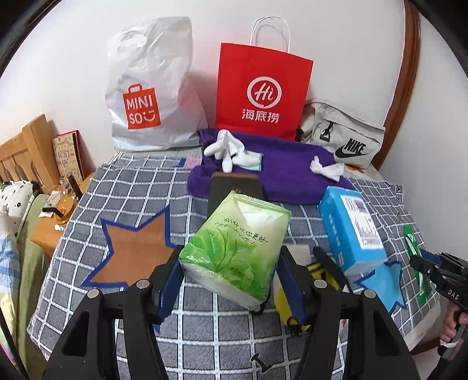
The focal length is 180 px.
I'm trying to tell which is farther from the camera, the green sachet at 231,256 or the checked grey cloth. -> the checked grey cloth
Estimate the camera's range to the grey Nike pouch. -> about 43.5 centimetres
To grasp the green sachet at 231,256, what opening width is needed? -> about 5.1 centimetres
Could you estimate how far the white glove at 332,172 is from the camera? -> about 38.8 centimetres
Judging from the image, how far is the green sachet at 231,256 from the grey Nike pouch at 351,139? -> about 54.9 centimetres
